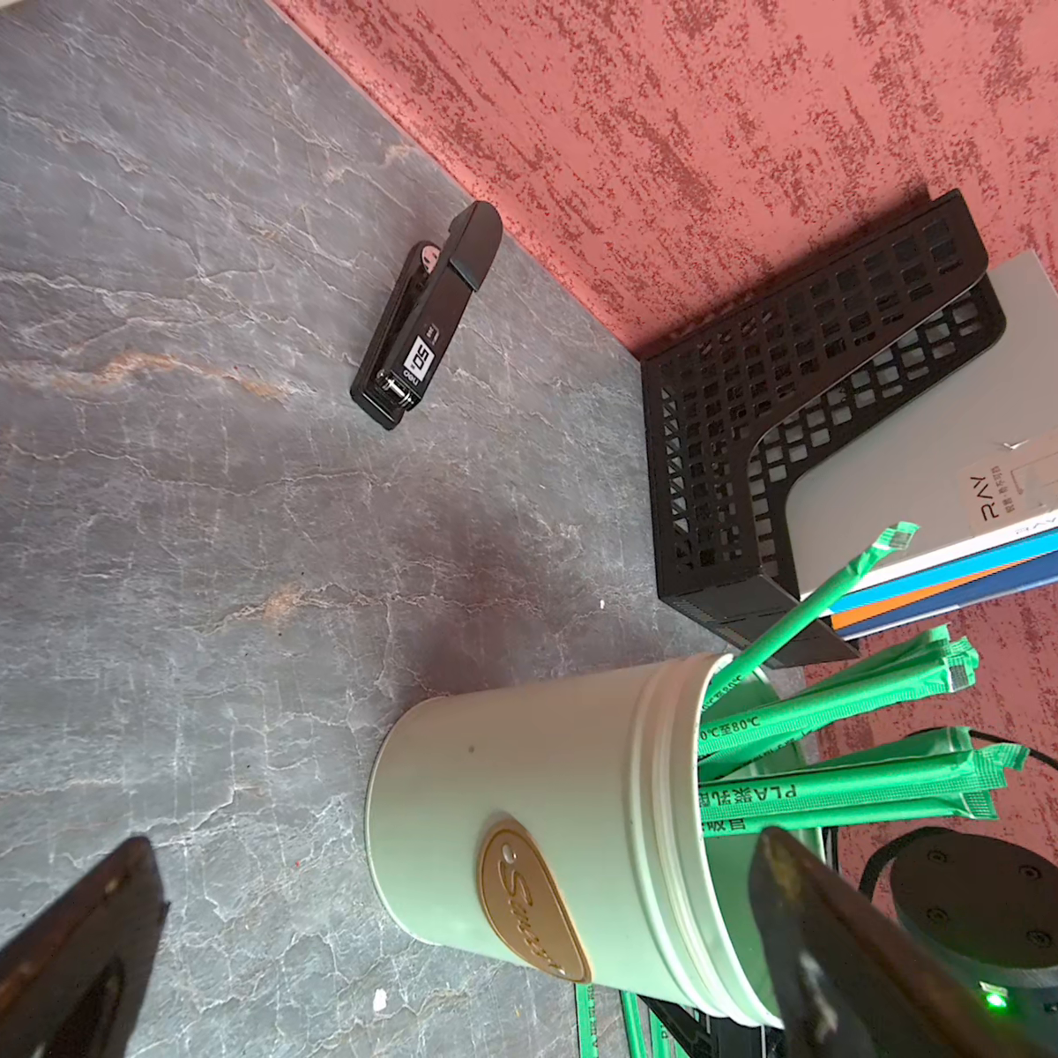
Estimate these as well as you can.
(1) The black stapler length?
Solution: approximately 5.8 inches
(2) Estimate depth: the brown oval badge.
Solution: approximately 8.3 inches
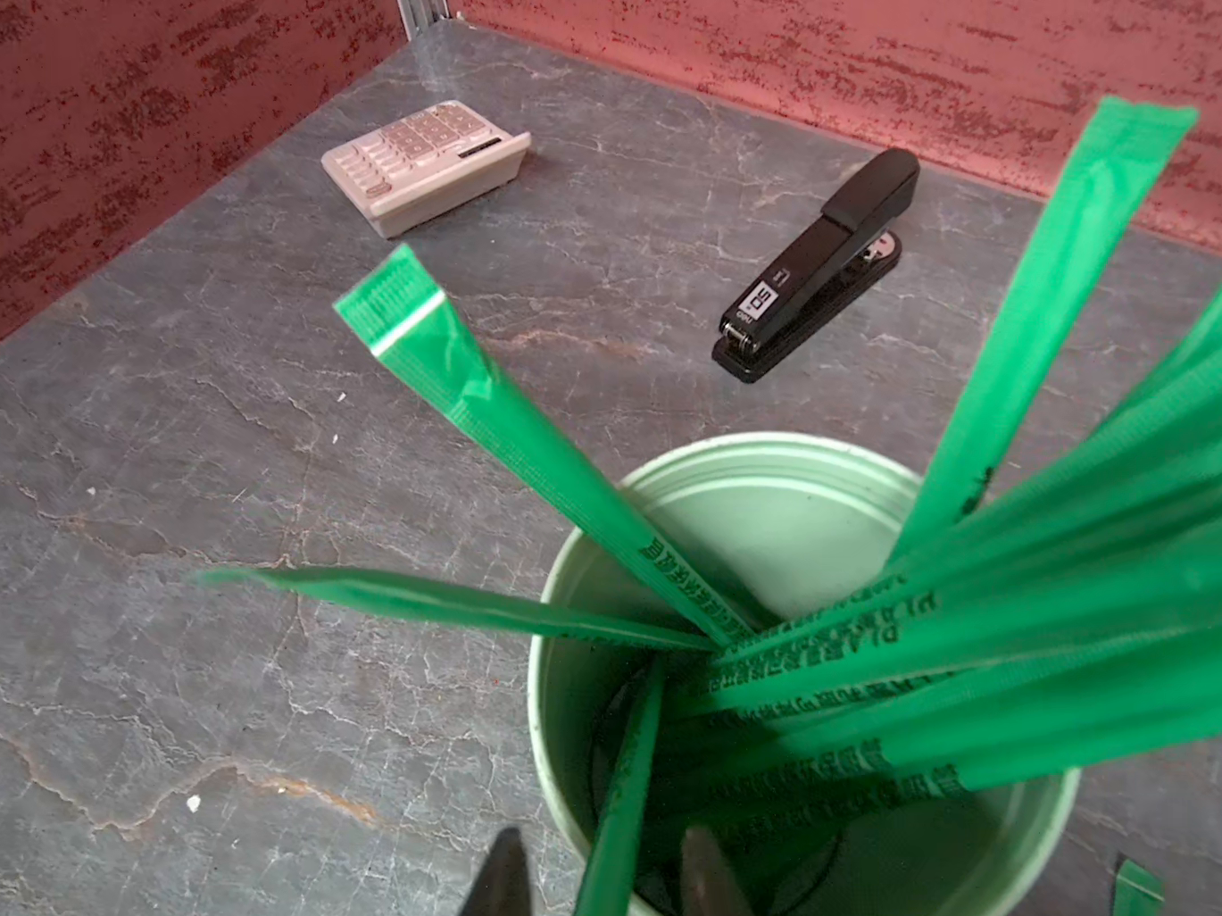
(3) The stapler length?
Solution: approximately 5.8 inches
(4) Estimate depth: the stapler.
Solution: approximately 13.4 inches
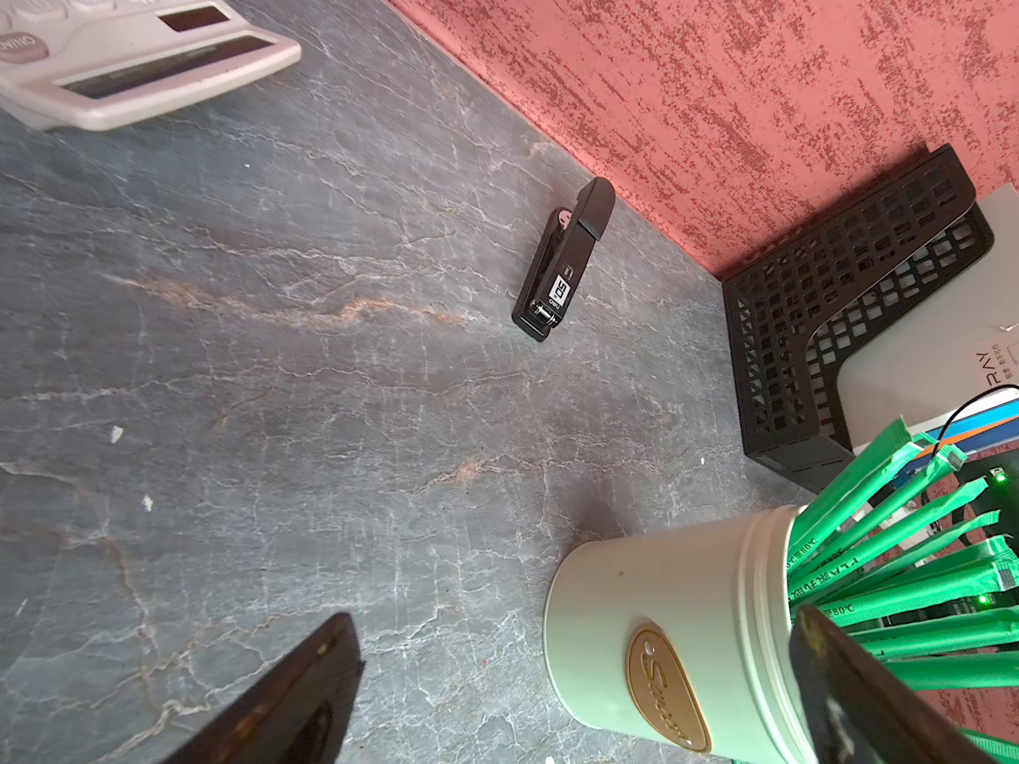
(5) Estimate depth: the black stapler.
Solution: approximately 13.9 inches
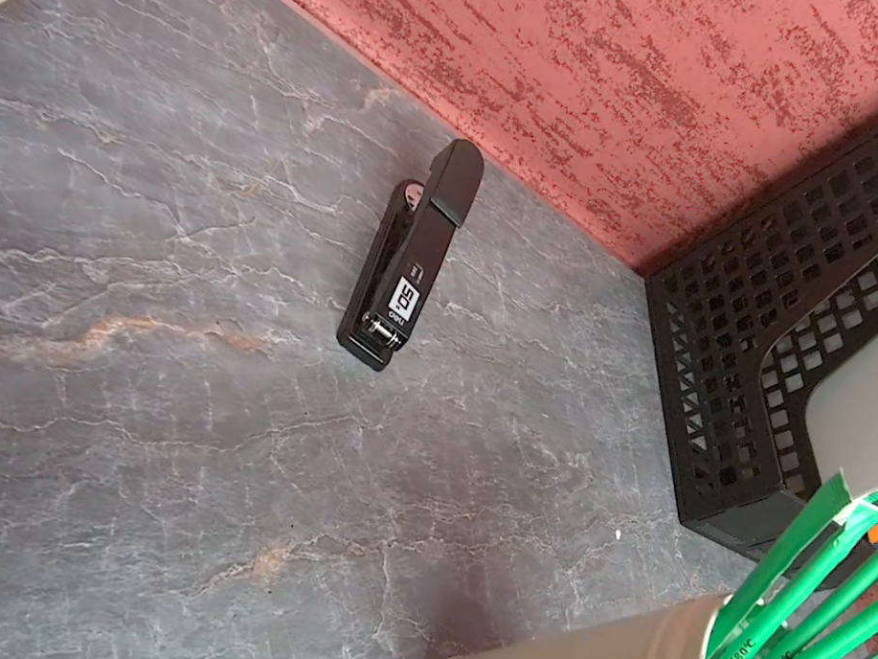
(6) Estimate depth: the black stapler.
Solution: approximately 14.7 inches
